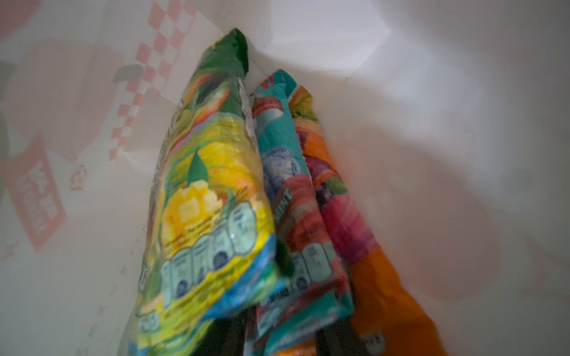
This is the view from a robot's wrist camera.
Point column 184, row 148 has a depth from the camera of 9 cm.
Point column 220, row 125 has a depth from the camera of 8 cm.
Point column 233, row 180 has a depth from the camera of 7 cm.
